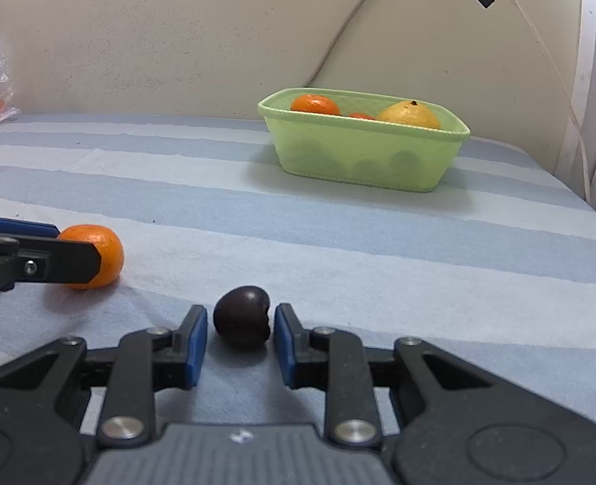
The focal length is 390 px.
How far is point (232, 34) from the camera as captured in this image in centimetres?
44.4

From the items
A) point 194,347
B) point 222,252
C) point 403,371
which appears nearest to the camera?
point 403,371

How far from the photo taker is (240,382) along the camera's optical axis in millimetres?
138

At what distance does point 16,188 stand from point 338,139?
263mm

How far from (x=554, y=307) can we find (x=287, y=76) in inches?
16.03

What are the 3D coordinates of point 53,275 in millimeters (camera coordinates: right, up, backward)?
(-92, -14, -129)

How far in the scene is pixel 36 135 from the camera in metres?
0.393

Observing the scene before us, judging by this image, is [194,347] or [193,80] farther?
[193,80]

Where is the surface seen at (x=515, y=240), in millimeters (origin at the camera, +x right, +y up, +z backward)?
(149, 0, -240)

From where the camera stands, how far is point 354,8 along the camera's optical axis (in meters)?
0.414

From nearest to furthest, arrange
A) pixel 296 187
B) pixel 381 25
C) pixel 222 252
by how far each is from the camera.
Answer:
pixel 222 252
pixel 296 187
pixel 381 25

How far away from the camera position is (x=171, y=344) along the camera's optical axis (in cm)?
9.8

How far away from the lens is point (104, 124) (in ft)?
1.443

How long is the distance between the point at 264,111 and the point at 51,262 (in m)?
0.197

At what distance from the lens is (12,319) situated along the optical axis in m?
0.145

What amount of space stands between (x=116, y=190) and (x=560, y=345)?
30.0cm

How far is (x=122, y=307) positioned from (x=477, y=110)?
47.9 centimetres

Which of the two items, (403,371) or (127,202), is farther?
(127,202)

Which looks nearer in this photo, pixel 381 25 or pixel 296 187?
pixel 296 187

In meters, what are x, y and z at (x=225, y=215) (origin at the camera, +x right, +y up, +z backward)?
(-0.046, 0.017, -0.245)

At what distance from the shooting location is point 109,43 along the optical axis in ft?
1.494

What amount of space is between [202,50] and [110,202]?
305 millimetres

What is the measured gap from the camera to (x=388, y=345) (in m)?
0.159
